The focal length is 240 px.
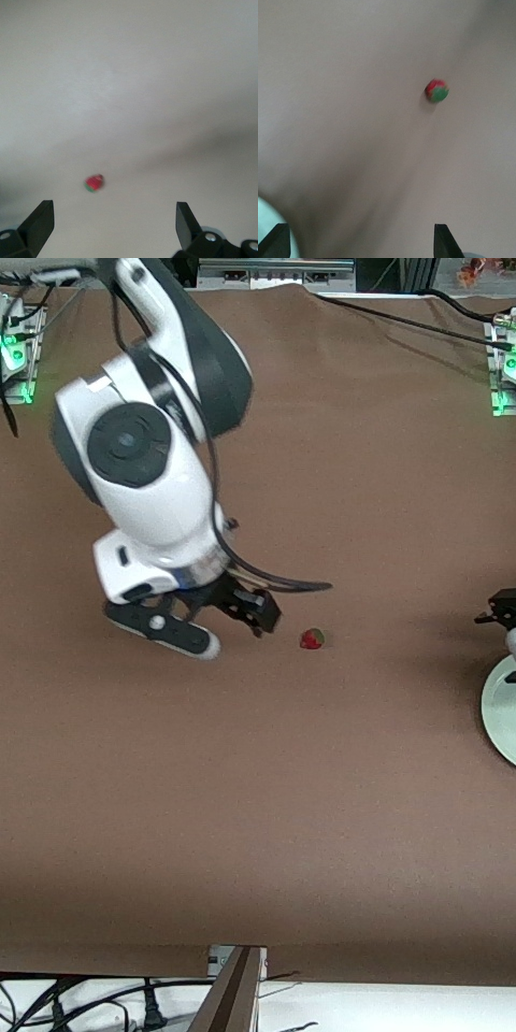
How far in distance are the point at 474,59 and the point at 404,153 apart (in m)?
0.22

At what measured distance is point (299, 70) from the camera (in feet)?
0.96

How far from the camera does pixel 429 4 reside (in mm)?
400

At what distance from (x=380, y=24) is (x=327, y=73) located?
4.47 inches

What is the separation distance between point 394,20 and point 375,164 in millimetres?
213

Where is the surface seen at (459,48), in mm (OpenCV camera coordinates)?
(121, -136, 418)

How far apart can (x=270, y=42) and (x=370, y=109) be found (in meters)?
0.14

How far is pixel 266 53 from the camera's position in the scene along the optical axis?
0.28 meters

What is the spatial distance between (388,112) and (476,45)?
8.63 inches

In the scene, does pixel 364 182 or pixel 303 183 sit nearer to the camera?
pixel 303 183

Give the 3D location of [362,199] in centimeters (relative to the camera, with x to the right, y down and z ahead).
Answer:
(-3.1, 9.0, 30.7)

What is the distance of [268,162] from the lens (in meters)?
0.26

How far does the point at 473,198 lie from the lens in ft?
1.28

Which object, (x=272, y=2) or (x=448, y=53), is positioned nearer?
(x=272, y=2)

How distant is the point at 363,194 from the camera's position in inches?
12.18

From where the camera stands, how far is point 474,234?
382 mm

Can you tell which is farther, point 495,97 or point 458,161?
point 495,97

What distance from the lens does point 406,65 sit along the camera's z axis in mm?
365

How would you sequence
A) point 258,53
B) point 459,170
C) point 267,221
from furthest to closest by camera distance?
point 459,170, point 258,53, point 267,221

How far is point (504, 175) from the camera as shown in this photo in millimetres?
429

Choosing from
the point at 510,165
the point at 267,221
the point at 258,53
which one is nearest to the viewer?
the point at 267,221

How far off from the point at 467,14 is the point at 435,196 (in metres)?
0.32

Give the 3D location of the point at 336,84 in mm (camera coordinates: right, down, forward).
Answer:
(-64, -57, 312)
